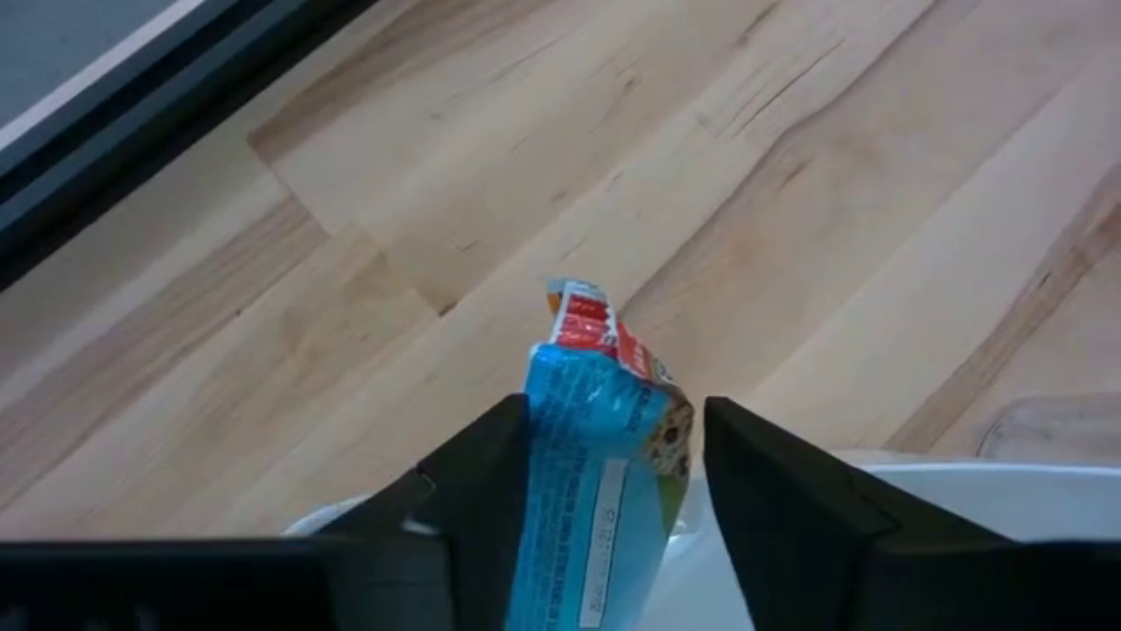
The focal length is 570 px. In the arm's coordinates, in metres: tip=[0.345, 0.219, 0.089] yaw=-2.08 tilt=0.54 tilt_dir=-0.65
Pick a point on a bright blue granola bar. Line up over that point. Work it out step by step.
Bright blue granola bar: at (596, 460)
Going straight down, the gripper lands at: (617, 419)
Gap right in the picture ≈ -0.005 m
Gap up in the picture ≈ -0.007 m
Picture right, in the arm's axes = (cos(yaw), sin(yaw)) = (cos(-2.08), sin(-2.08)) = (-0.487, -0.873)
Picture up, in the arm's axes = (-sin(yaw), cos(yaw)) = (0.873, -0.487)
Move = gap right · picture right + gap up · picture up = -0.005 · (-0.487, -0.873) + (-0.007) · (0.873, -0.487) = (-0.004, 0.008) m
New position = tip + move = (0.345, 0.219) + (-0.004, 0.008) = (0.341, 0.227) m
Distance to move = √((-0.004)² + 0.008²) = 0.009 m
Lined up to begin with (within 0.02 m)? 0.009 < 0.02, so yes
